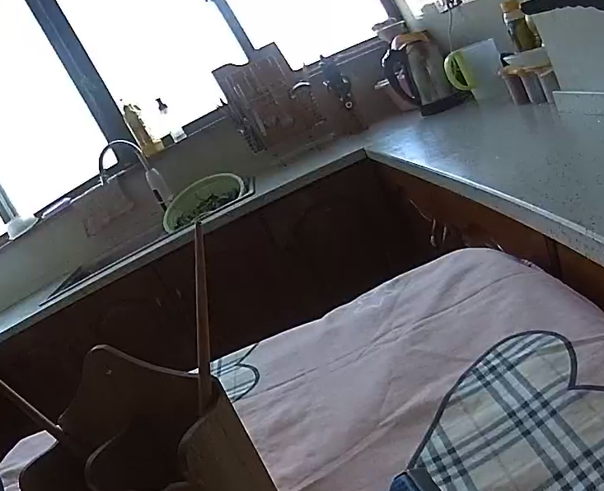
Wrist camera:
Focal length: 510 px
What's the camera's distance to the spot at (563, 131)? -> 78.1 centimetres
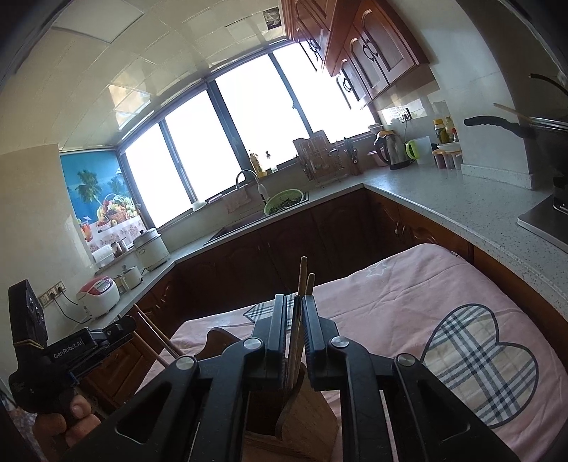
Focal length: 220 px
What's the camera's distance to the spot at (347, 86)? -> 136.9 centimetres
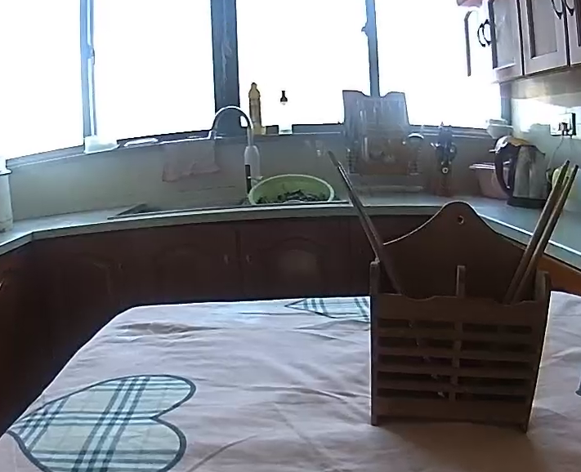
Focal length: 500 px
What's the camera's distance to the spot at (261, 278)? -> 169.2 centimetres
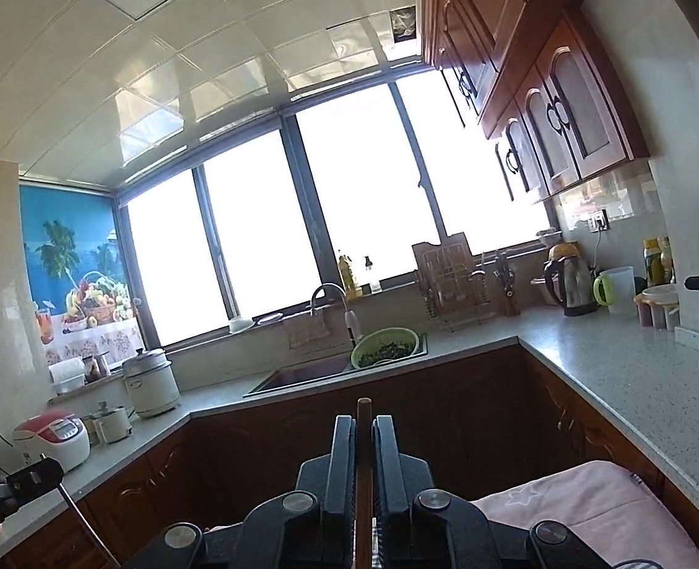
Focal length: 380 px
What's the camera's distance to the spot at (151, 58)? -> 123.6 centimetres
